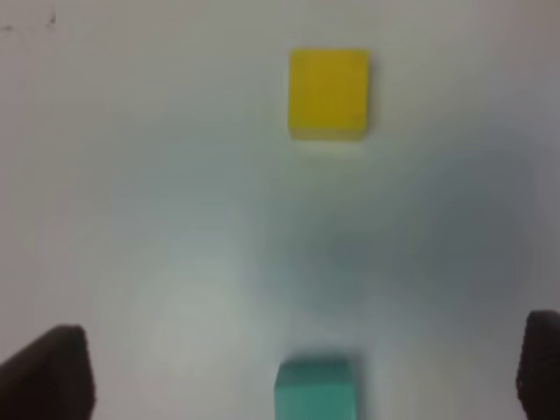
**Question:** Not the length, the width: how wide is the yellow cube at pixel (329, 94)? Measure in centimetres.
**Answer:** Around 4.1 cm across.

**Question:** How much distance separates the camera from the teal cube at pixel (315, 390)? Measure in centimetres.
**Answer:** The teal cube at pixel (315, 390) sits about 26.5 cm away.

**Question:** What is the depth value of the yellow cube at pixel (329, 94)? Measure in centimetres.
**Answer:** The yellow cube at pixel (329, 94) sits about 27.3 cm away.

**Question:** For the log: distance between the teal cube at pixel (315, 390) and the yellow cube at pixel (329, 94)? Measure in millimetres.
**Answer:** Around 149 mm, point to point.

